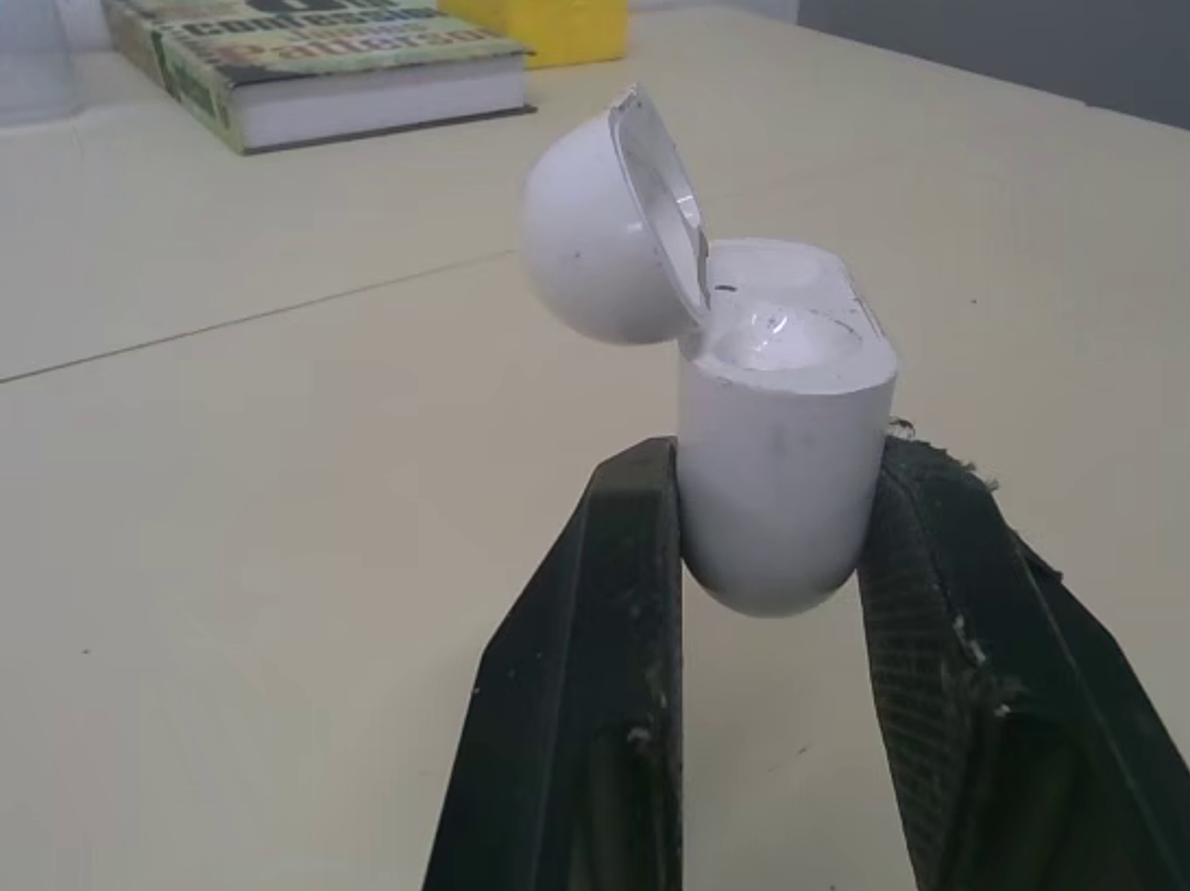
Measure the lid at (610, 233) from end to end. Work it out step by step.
Real span ≈ 2.1 cm
Edges: (575, 128), (647, 343)
Span in the image = √((647 - 575)² + (343 - 128)²) = 227 px
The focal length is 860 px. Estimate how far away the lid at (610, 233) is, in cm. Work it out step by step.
Distance = focal length × real span / span in the image = 860 × 2.1 / 227 = 8.0 cm
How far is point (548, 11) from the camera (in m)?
0.573
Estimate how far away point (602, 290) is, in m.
0.076
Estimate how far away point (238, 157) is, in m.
0.399
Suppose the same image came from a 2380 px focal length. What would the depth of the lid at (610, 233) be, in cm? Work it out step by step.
Distance = focal length × real span / span in the image = 2380 × 2.1 / 227 = 22.0 cm
